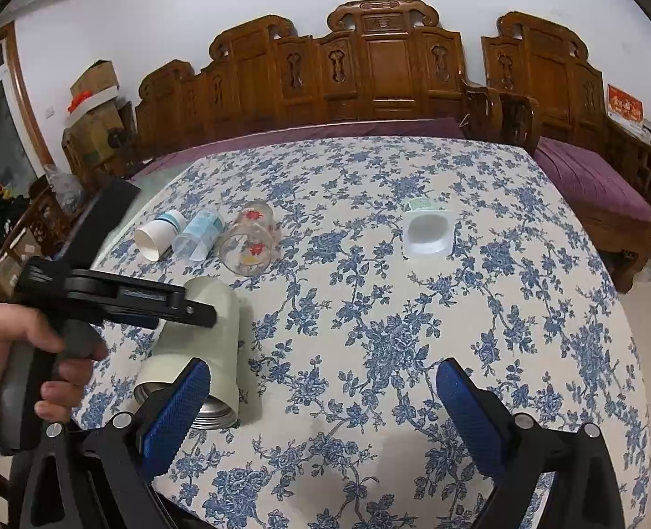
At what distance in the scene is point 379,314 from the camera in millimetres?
280

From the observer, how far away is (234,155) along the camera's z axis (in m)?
0.775

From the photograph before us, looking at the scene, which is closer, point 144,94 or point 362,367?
point 362,367

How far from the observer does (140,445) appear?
56mm

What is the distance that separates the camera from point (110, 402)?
0.784 ft

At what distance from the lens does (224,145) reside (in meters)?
1.338

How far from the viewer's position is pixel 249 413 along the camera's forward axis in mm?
223

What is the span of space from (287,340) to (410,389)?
0.427 ft

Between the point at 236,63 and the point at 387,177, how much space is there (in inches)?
53.15

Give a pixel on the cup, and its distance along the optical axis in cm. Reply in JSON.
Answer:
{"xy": [202, 341], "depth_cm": 20.5}

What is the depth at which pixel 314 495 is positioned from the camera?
0.530 feet

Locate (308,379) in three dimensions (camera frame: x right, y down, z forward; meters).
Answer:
(-0.016, 0.105, 0.241)

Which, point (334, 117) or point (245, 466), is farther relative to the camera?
point (334, 117)

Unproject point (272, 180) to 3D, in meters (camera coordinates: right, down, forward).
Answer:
(-0.111, -0.178, 0.568)

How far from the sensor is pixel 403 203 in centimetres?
42.0

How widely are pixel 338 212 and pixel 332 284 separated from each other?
0.493 ft

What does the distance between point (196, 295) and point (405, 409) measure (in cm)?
21.5

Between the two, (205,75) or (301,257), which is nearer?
(301,257)
